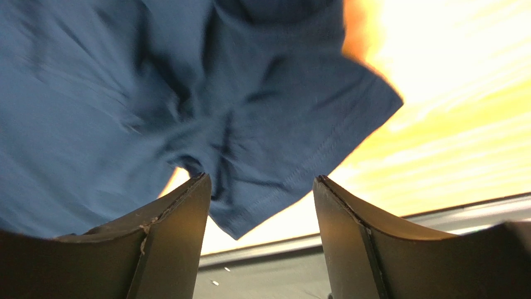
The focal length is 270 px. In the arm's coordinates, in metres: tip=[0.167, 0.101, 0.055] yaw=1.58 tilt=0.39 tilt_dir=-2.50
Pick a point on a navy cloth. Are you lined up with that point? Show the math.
Navy cloth: pixel (154, 85)
Going straight down, the gripper lands at: (277, 138)
Gap right in the picture ~ -0.089 m
Gap up in the picture ~ 0.033 m
Picture right, in the arm's axes = (cos(yaw), sin(yaw)) = (cos(1.58), sin(1.58)) = (-0.009, 1.000)
Picture up, in the arm's axes = (-sin(yaw), cos(yaw)) = (-1.000, -0.009)
Move = gap right * picture right + gap up * picture up = -0.089 * (-0.009, 1.000) + 0.033 * (-1.000, -0.009) = (-0.032, -0.089) m
Goal = tip + move = (0.167, 0.101) + (-0.032, -0.089) = (0.135, 0.012) m
Length of the move = sqrt((-0.032)**2 + (-0.089)**2) = 0.095 m
Lined up (within 0.02 m)? 0.095 >= 0.02, so no
